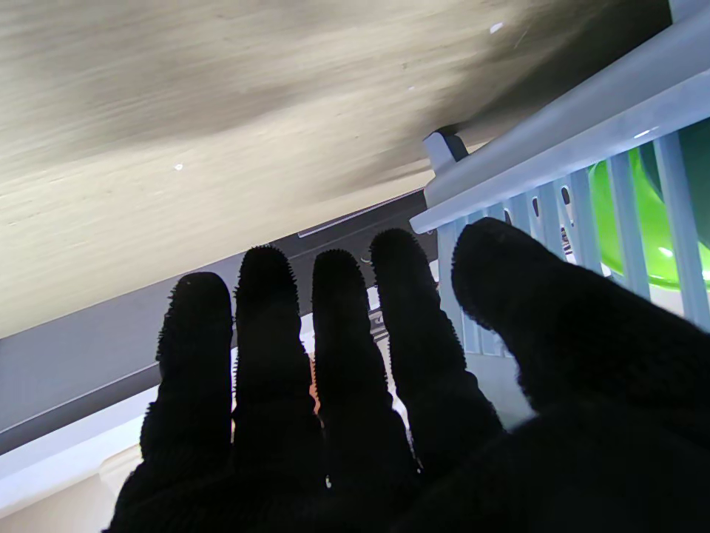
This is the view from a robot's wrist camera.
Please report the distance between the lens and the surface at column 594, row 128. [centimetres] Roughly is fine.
17cm
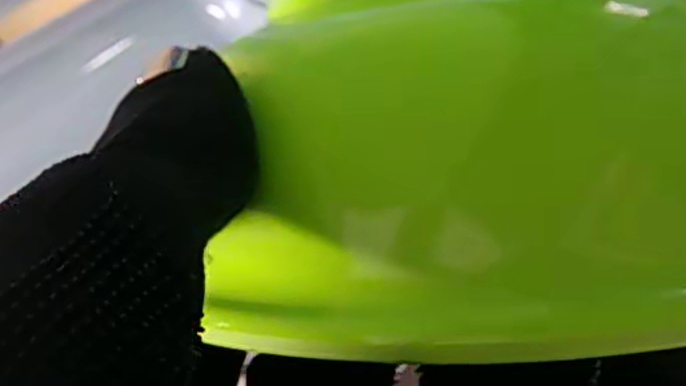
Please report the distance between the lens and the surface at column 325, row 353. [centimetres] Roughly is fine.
11cm
